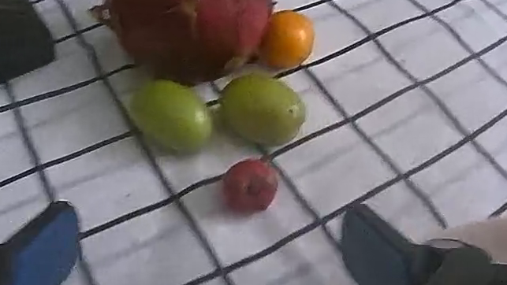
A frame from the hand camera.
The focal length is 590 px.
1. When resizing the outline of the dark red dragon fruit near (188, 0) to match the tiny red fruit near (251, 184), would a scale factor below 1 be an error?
No.
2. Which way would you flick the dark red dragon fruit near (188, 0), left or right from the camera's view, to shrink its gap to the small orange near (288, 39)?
Right.
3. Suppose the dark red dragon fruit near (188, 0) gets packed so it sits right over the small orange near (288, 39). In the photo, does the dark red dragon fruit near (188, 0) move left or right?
Right.
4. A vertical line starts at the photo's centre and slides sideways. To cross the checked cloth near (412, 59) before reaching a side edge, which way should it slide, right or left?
Right.
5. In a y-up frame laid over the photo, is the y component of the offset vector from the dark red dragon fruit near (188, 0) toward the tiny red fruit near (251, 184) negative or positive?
Negative.
